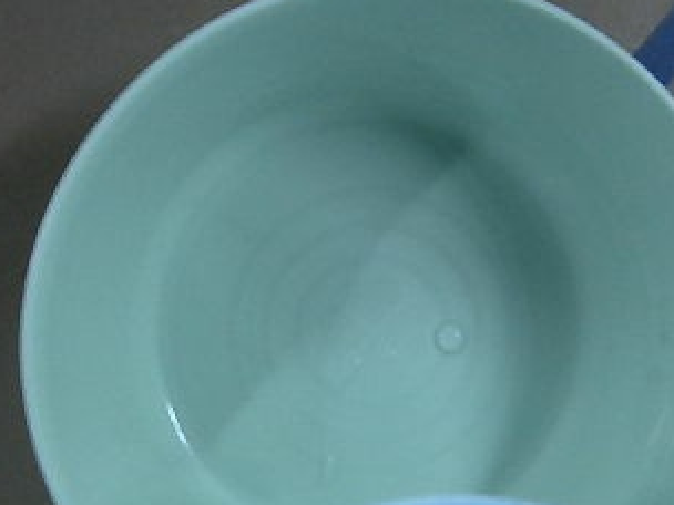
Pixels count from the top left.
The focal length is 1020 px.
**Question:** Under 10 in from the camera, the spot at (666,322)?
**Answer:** Yes.

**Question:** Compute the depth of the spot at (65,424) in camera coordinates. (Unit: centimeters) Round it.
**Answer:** The spot at (65,424) sits about 17 cm away.

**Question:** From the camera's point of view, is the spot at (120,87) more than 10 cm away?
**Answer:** Yes.

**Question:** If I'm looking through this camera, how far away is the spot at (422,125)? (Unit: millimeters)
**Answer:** Its depth is about 200 mm.

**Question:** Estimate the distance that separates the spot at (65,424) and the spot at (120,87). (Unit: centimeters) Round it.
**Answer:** ~7 cm

